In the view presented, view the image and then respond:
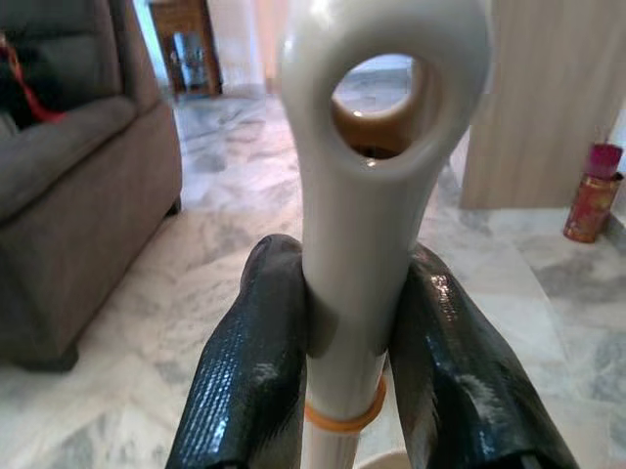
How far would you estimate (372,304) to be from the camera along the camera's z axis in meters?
0.075

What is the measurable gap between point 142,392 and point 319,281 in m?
1.074

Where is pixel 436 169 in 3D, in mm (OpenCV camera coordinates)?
(20, -11, 66)

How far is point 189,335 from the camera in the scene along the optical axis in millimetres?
1123

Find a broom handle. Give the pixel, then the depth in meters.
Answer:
(362,225), 0.065 meters

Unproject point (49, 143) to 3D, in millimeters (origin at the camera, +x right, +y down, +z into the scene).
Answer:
(-632, -215, 942)

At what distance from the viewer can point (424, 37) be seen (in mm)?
65

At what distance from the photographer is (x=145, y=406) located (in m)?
0.949

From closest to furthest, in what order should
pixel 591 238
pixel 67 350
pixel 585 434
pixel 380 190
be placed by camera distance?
pixel 380 190
pixel 585 434
pixel 67 350
pixel 591 238

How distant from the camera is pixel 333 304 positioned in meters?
0.076

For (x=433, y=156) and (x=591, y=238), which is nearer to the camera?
(x=433, y=156)

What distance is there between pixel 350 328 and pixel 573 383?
3.524 ft

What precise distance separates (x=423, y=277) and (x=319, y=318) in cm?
2.2

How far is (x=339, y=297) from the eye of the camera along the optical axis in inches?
2.94

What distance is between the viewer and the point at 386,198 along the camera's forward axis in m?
0.063

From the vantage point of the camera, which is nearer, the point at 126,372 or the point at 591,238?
the point at 126,372

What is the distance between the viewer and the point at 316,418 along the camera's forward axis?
10.3 cm

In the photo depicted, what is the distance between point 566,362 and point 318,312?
1.110 metres
